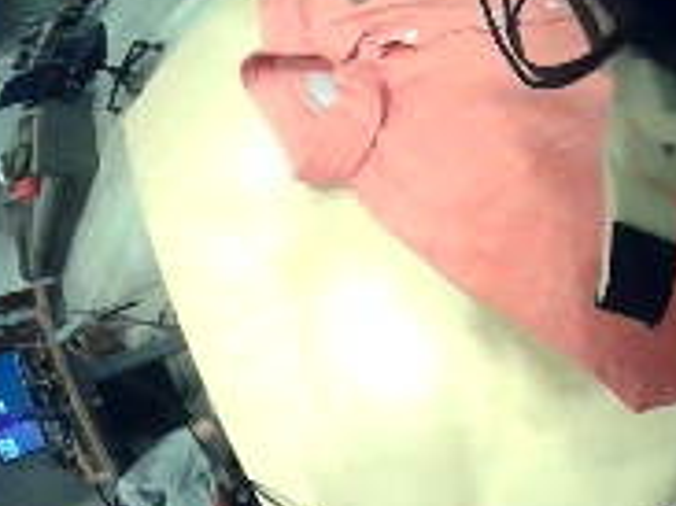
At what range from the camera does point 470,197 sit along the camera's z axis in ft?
0.660

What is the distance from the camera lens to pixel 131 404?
4.251 ft

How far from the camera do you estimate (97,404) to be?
3.803ft

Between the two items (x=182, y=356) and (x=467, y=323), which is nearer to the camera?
(x=467, y=323)

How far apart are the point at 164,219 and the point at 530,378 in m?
0.445

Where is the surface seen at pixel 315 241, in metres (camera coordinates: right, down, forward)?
(-0.019, -0.010, 0.253)

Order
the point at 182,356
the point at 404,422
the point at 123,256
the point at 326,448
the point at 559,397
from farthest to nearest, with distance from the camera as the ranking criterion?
the point at 123,256
the point at 182,356
the point at 326,448
the point at 404,422
the point at 559,397

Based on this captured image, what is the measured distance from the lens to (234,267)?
0.295 meters

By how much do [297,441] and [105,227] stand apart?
2.559m

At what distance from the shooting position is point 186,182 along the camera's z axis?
334 mm

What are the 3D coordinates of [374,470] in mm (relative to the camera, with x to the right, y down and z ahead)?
(43, 210, 214)

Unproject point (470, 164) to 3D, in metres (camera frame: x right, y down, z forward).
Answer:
(0.093, -0.069, 0.199)

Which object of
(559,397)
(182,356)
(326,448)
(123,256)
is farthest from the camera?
(123,256)

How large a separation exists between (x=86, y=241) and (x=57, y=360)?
2217 millimetres

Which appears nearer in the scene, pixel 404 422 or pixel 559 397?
pixel 559 397

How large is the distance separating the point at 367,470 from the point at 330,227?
241 mm

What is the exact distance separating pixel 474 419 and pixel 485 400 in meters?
0.019

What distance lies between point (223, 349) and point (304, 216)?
18.5cm

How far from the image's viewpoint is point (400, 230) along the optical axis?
222 mm

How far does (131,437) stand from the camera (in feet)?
3.789

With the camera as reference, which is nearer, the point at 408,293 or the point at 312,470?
the point at 408,293

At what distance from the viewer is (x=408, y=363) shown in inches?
8.36

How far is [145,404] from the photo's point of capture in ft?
4.427
